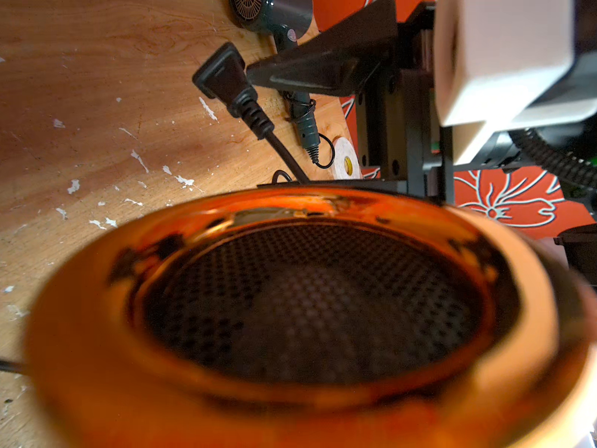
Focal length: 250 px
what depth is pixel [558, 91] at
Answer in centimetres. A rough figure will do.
6 centimetres
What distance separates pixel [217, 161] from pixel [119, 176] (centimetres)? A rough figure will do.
10 centimetres
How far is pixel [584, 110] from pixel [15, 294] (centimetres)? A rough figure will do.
30 centimetres
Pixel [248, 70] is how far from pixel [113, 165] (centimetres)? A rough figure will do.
16 centimetres
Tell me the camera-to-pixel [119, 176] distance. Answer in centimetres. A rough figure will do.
23 centimetres
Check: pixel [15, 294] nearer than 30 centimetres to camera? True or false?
true
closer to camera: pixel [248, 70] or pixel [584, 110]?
pixel [584, 110]
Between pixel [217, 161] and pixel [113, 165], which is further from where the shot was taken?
pixel [217, 161]
